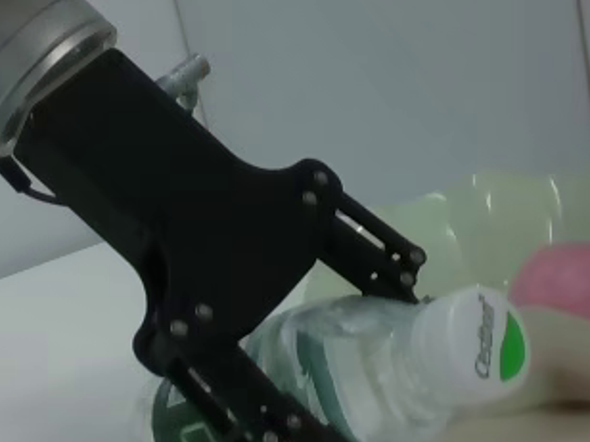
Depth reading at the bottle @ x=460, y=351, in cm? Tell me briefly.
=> In this image, the depth of the bottle @ x=460, y=351 is roughly 34.1 centimeters.
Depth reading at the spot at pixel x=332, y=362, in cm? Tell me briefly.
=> In this image, the depth of the spot at pixel x=332, y=362 is roughly 35.6 centimeters.
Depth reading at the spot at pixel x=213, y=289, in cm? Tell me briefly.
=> In this image, the depth of the spot at pixel x=213, y=289 is roughly 33.8 centimeters.
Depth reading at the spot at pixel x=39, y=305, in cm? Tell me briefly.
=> In this image, the depth of the spot at pixel x=39, y=305 is roughly 77.5 centimeters.
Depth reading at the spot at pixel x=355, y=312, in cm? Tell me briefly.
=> In this image, the depth of the spot at pixel x=355, y=312 is roughly 36.5 centimeters.
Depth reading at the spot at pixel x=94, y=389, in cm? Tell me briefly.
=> In this image, the depth of the spot at pixel x=94, y=389 is roughly 60.3 centimeters.
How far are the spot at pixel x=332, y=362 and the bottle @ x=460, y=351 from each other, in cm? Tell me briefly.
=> From the spot at pixel x=332, y=362 to the bottle @ x=460, y=351 it is 4.0 centimeters.
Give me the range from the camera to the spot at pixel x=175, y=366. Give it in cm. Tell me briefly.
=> The camera is separated from the spot at pixel x=175, y=366 by 33.7 centimeters.
